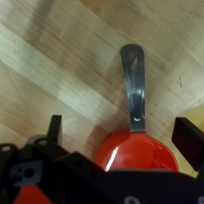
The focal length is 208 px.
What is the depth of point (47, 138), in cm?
11.9
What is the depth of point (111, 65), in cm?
19.0
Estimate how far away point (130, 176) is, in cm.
9.1
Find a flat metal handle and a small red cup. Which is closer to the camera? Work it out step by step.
Flat metal handle: at (135, 93), depth ≈ 18.0 cm
Small red cup: at (136, 153), depth ≈ 21.3 cm
Depths: 18.0 < 21.3
Closer: flat metal handle
